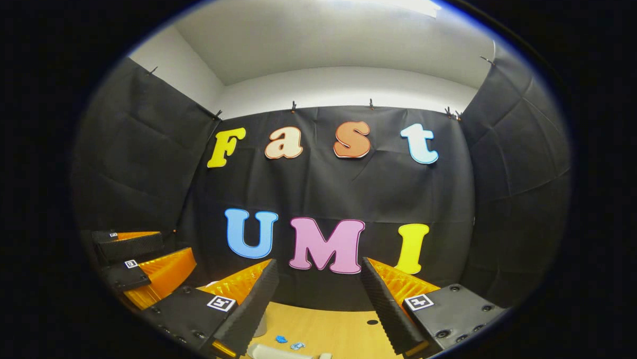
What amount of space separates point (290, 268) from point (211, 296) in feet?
2.39

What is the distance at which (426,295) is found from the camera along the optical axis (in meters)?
0.06

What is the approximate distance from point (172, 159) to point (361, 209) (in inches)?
42.93

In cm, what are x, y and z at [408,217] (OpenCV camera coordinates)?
(39.1, 17.5, 66.1)

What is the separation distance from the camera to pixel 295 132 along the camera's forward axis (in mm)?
873

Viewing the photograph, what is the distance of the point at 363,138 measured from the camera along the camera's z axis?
0.80 m

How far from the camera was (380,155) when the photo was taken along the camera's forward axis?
759mm

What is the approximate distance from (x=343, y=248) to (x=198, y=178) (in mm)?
974

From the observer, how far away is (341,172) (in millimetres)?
764

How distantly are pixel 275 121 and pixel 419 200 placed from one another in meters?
0.88

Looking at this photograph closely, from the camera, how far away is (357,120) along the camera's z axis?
33.28 inches

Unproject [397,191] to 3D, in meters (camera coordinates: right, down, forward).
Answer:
(0.343, 0.052, 0.698)

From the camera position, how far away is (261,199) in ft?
2.64

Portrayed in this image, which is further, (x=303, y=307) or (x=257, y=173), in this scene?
(x=257, y=173)

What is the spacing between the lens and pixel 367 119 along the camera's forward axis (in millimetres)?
838

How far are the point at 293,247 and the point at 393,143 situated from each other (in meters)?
0.71

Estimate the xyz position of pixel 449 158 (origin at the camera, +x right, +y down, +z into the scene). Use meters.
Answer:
(0.664, -0.145, 0.702)

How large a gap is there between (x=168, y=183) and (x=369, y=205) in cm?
108.5

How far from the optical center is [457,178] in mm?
668
